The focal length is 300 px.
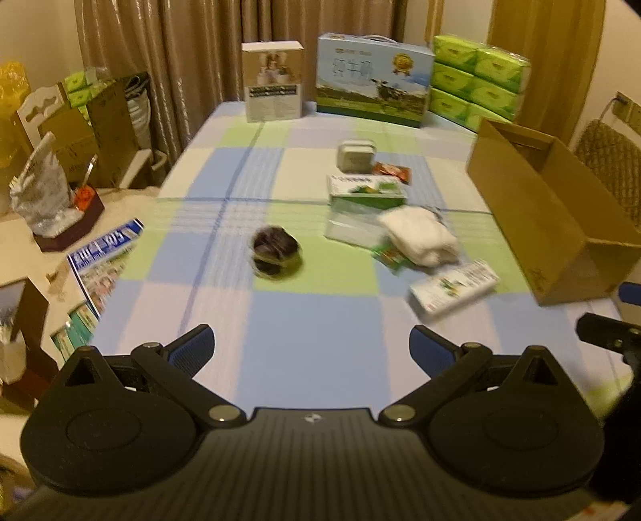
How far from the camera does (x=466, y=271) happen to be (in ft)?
1.100

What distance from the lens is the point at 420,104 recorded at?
2.044 ft

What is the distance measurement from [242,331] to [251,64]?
547mm

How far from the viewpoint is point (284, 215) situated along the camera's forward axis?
436 mm

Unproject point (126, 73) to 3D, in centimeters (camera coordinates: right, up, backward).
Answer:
(-107.3, 104.6, -123.5)

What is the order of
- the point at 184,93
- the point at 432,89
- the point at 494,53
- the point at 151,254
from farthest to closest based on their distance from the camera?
1. the point at 184,93
2. the point at 432,89
3. the point at 494,53
4. the point at 151,254

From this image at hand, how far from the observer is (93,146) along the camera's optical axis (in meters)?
0.827

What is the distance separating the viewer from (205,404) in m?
0.063

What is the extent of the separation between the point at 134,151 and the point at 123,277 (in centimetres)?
116.7

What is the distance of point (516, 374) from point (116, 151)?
4.469ft

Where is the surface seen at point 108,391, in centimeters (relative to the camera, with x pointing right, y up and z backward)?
(-5.2, -3.5, -5.8)

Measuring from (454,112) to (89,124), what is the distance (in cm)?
120.6

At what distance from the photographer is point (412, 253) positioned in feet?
1.152

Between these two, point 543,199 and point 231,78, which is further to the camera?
point 231,78

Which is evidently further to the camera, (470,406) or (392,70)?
(392,70)

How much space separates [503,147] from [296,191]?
35.6 centimetres

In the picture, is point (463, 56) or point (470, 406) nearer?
point (470, 406)

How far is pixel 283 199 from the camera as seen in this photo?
1.508 feet

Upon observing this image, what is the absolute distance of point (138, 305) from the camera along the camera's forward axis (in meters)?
0.317

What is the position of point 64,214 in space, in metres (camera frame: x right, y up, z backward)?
(-0.838, 0.138, -0.745)

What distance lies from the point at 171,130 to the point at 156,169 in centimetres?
26.2

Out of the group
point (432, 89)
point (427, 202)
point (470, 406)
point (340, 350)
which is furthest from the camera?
point (432, 89)

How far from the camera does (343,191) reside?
427 millimetres
